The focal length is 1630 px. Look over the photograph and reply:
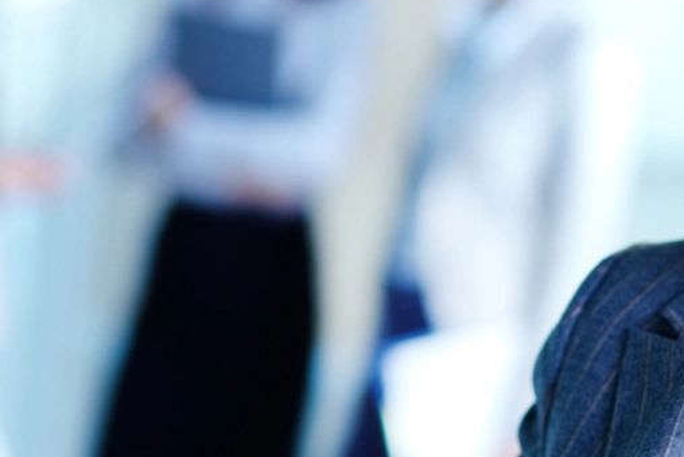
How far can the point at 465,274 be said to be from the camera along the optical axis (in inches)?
124

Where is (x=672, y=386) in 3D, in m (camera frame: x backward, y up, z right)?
(-1.41, -0.14, 0.29)

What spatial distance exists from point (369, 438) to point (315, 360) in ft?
0.92

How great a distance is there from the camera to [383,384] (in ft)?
9.86

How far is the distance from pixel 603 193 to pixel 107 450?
3.86ft

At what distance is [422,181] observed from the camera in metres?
3.23

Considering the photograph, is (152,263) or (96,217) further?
(96,217)

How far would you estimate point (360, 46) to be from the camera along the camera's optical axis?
3.57 m

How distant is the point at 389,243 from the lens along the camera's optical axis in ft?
11.0

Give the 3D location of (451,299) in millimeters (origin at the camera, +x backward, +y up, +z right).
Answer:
(-3157, -139, 213)

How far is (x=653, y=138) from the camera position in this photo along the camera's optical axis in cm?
421

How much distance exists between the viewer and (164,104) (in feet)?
11.7

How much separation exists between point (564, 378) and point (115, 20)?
3.32 m

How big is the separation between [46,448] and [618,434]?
11.6 feet

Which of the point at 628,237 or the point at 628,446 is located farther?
the point at 628,237

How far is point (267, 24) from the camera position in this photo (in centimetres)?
354

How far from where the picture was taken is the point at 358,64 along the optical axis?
3580mm

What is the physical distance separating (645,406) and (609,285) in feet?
0.56

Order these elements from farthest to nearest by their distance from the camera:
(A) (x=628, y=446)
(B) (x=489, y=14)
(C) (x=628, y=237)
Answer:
(C) (x=628, y=237)
(B) (x=489, y=14)
(A) (x=628, y=446)

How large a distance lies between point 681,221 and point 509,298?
3.84 feet

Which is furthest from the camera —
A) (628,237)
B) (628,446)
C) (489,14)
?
(628,237)

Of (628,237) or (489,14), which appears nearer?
(489,14)

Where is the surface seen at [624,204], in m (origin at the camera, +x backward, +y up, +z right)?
(-4.23, 0.06, 0.74)
